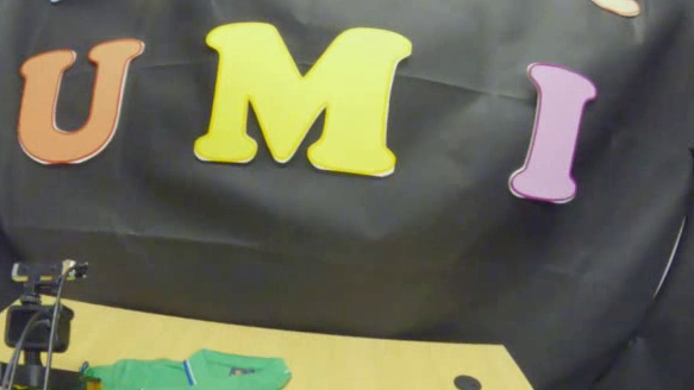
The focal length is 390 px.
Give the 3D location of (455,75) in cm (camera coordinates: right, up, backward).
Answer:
(19.4, 25.7, -64.9)

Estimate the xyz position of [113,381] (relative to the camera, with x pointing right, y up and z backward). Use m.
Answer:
(-0.365, -0.303, -0.439)

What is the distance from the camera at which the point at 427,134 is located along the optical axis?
2.159ft

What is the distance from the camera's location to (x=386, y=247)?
0.685 m

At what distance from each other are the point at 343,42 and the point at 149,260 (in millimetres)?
589

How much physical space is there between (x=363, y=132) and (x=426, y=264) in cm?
29.9

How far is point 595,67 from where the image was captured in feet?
2.144

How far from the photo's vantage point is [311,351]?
0.635m

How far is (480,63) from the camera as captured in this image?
2.129ft

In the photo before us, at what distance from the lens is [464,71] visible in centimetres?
64.9

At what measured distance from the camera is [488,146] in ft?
2.179

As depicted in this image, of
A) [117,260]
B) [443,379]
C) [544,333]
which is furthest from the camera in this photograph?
[544,333]

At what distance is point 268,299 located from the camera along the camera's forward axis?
694 millimetres

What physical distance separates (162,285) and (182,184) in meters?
0.237

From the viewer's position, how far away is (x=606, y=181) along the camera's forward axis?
685 millimetres

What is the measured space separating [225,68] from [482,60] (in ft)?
1.506

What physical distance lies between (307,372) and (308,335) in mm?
132

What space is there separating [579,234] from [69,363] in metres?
1.014

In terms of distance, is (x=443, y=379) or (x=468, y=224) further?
(x=468, y=224)

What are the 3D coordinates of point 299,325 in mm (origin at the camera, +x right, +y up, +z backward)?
(-95, -292, -711)

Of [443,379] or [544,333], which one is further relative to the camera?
[544,333]

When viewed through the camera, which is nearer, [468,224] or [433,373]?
[433,373]

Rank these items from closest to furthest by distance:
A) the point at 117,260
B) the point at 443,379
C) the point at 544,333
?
the point at 443,379, the point at 117,260, the point at 544,333
